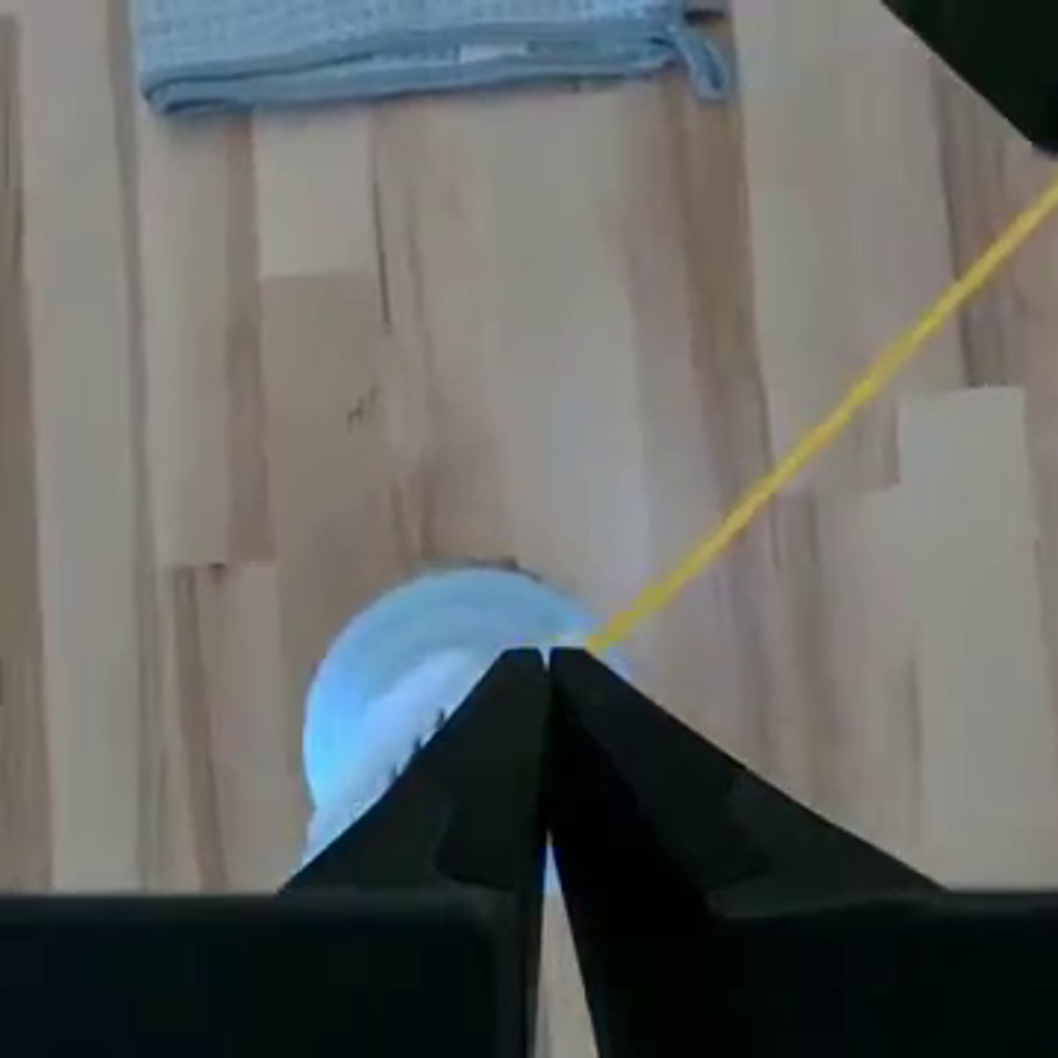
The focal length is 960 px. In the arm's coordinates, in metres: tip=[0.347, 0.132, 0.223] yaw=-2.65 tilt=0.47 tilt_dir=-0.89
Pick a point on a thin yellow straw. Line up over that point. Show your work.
Thin yellow straw: at (850, 386)
Where the gripper would land: (552, 651)
Gap right in the picture ≈ 0.105 m
Gap up in the picture ≈ 0.092 m
Picture right, in the arm's axes = (cos(yaw), sin(yaw)) = (cos(-2.65), sin(-2.65)) = (-0.882, -0.472)
Picture up, in the arm's axes = (-sin(yaw), cos(yaw)) = (0.472, -0.882)
Move = gap right × picture right + gap up × picture up = 0.105 × (-0.882, -0.472) + 0.092 × (0.472, -0.882) = (-0.049, -0.131) m
New position = tip + move = (0.347, 0.132) + (-0.049, -0.131) = (0.298, 0.001) m
Length of the move = √((-0.049)² + (-0.131)²) = 0.140 m
Lined up before the move (within 0.02 m)? 0.140 ≥ 0.02, so no
